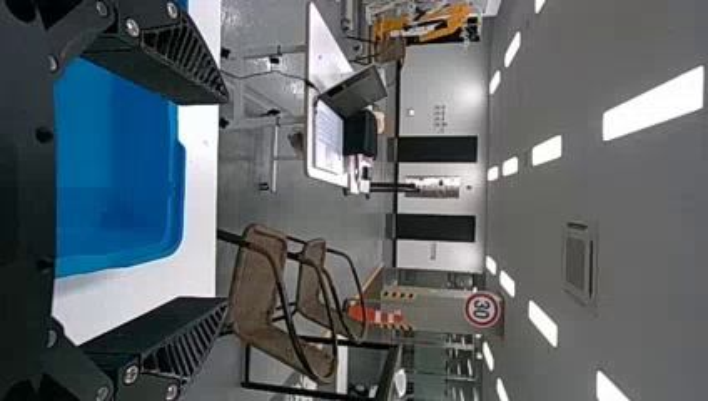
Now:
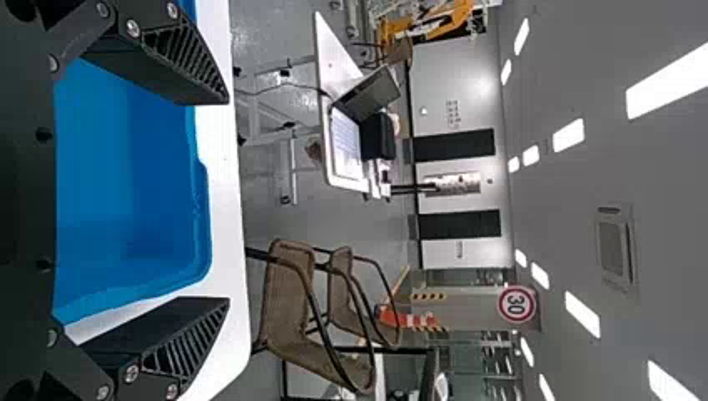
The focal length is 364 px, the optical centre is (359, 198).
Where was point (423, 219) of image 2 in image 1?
[400, 219]
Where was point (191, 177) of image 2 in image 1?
[169, 157]
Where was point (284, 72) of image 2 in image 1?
[274, 59]
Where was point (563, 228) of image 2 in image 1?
[533, 239]
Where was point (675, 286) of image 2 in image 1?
[628, 303]
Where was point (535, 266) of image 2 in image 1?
[503, 274]
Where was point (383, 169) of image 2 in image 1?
[363, 166]
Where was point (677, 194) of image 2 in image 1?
[639, 216]
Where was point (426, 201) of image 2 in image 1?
[405, 201]
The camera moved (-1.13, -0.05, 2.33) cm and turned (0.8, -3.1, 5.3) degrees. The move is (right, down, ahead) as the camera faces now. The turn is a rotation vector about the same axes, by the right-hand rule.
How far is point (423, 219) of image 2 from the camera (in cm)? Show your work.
In image 1: (400, 219)
Lens distortion: small
With the camera's turn undone = (400, 219) rotated by (-0.8, 3.1, -5.3) degrees = (422, 219)
Disparity in x = 422 − 423 = -1 px, too small to triangulate
Estimated depth ≈ 962.3 cm
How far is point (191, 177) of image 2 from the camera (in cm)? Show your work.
In image 1: (169, 157)
Lens distortion: small
With the camera's turn undone = (169, 157) rotated by (-0.8, 3.1, -5.3) degrees = (191, 179)
Disparity in y = 179 − 177 = 2 px, too small to triangulate
Estimated depth ≈ 37.7 cm
